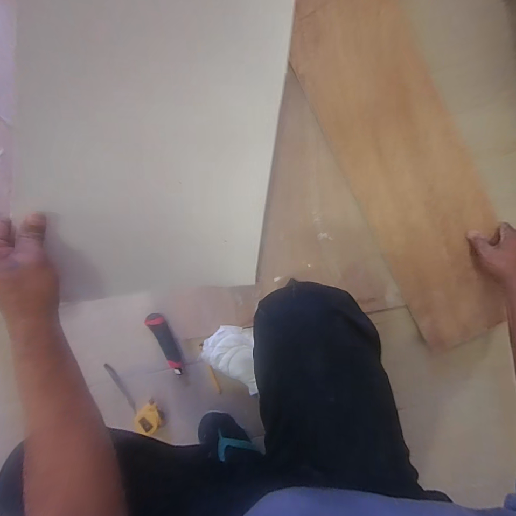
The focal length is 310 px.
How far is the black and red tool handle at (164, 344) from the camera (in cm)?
71.2
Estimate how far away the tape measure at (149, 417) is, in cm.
69.5
